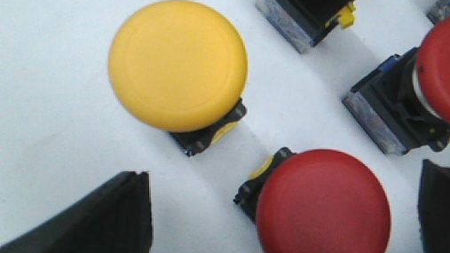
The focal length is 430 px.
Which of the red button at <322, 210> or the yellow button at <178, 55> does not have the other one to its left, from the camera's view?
The yellow button
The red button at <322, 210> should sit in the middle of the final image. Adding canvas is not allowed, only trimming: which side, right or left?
Left
